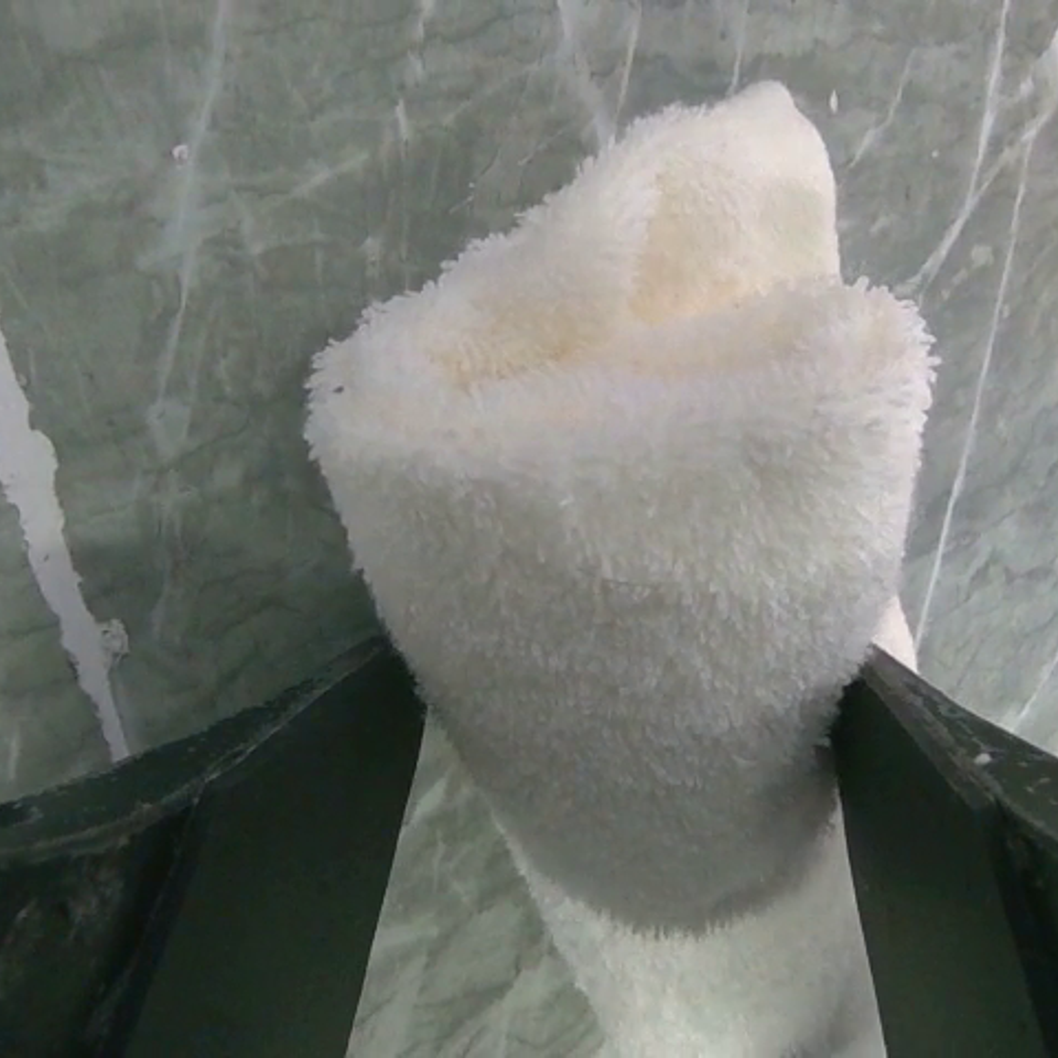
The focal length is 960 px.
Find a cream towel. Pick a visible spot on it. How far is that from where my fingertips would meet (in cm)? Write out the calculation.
Where the fingertips would meet: pixel (621, 647), depth ≈ 14.9 cm
Cream towel: pixel (613, 419), depth ≈ 11.0 cm
Ahead = object depth - fingertip depth = 11.0 - 14.9 = -3.9 cm
Right of the fingertips ≈ 0.1 cm
Down from the fingertips ≈ -3.1 cm
Total distance = √(ahead² + right² + down²) = √((-3.9)² + 0.1² + (-3.1)²) = 5.0 cm
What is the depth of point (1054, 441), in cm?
26.7
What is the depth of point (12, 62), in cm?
10.5
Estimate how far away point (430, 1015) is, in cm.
17.2
